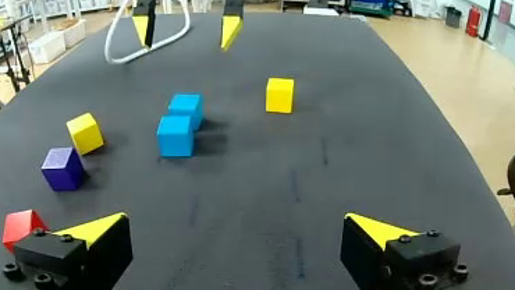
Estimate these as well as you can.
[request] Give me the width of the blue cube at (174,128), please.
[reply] It measures about 3.4 centimeters.
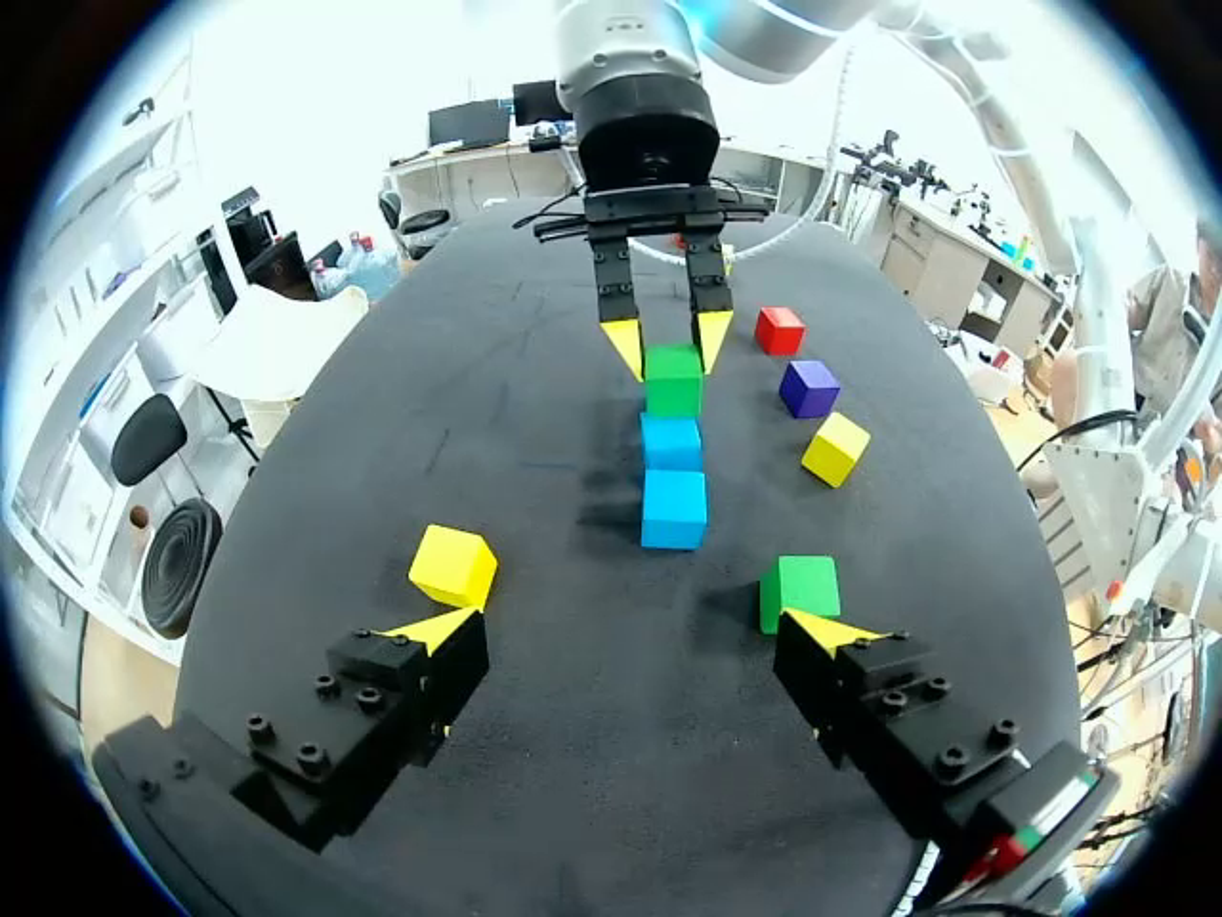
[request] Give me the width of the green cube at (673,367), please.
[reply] It measures about 3.0 centimeters.
